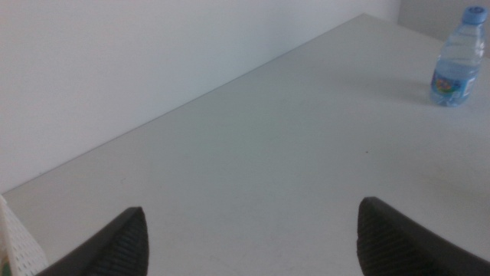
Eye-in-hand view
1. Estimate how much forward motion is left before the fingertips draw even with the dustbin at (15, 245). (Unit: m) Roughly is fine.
0.20m
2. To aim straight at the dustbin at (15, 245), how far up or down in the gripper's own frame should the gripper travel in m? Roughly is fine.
down: 0.17m
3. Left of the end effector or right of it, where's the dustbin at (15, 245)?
left
